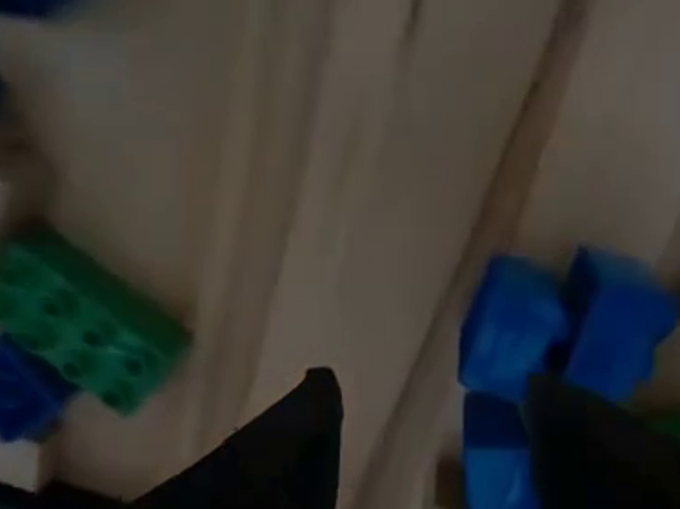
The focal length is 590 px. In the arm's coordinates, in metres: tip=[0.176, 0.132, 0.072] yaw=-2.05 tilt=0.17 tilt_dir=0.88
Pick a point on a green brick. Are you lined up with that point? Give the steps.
Green brick: pixel (70, 311)
Going straight down, the gripper lands at: (464, 277)
Gap right in the picture ≈ -0.129 m
Gap up in the picture ≈ -0.012 m
Picture right, in the arm's axes = (cos(yaw), sin(yaw)) = (cos(-2.05), sin(-2.05)) = (-0.461, -0.887)
Picture up, in the arm's axes = (-sin(yaw), cos(yaw)) = (0.887, -0.461)
Move = gap right × picture right + gap up × picture up = -0.129 × (-0.461, -0.887) + (-0.012) × (0.887, -0.461) = (0.049, 0.120) m
Goal = tip + move = (0.176, 0.132) + (0.049, 0.120) = (0.225, 0.252) m
Length of the move = √(0.049² + 0.120²) = 0.130 m
Lined up (within 0.02 m)? 0.130 ≥ 0.02, so no
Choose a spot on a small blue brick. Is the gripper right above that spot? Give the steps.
Small blue brick: pixel (10, 386)
Going straight down, the gripper lands at: (464, 277)
Gap right in the picture ≈ -0.157 m
Gap up in the picture ≈ -0.041 m
Picture right, in the arm's axes = (cos(yaw), sin(yaw)) = (cos(-2.05), sin(-2.05)) = (-0.461, -0.887)
Picture up, in the arm's axes = (-sin(yaw), cos(yaw)) = (0.887, -0.461)
Move = gap right × picture right + gap up × picture up = -0.157 × (-0.461, -0.887) + (-0.041) × (0.887, -0.461) = (0.036, 0.158) m
Goal = tip + move = (0.176, 0.132) + (0.036, 0.158) = (0.212, 0.290) m
Length of the move = √(0.036² + 0.158²) = 0.162 m
Lined up (within 0.02 m)? 0.162 ≥ 0.02, so no
